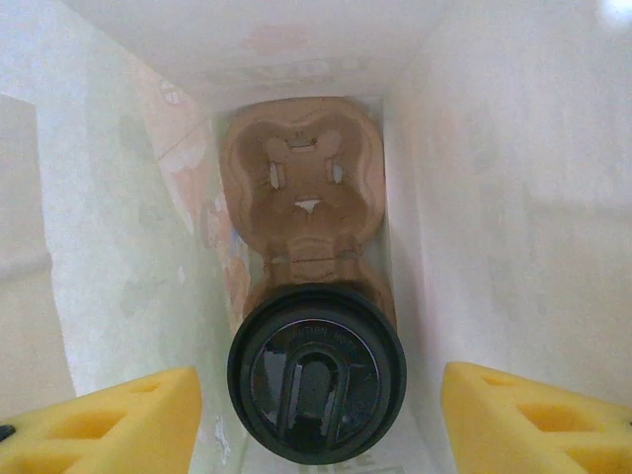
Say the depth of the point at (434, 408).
20 centimetres

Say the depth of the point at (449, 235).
16 centimetres

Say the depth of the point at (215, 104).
22 centimetres

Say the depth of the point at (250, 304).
27 centimetres

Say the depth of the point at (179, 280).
17 centimetres

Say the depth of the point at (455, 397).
9 centimetres

